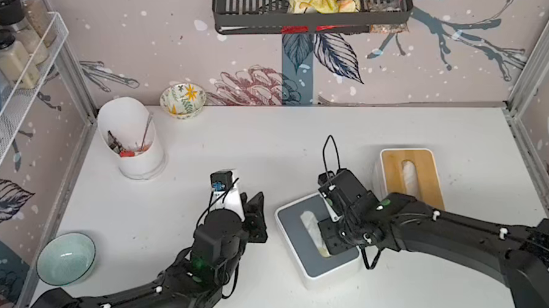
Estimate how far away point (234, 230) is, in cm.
66.4
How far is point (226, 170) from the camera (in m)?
0.755
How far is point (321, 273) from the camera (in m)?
0.853
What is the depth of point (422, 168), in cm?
98.6
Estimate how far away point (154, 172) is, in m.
1.067
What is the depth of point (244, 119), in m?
1.210
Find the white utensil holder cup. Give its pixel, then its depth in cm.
(127, 125), 101.8 cm
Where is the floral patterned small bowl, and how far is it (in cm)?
(179, 100), 122.7 cm
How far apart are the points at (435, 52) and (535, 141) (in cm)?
36.1
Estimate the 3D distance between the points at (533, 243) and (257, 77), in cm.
83.2
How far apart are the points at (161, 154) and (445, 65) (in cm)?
78.1
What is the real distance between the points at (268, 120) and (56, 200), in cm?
57.0
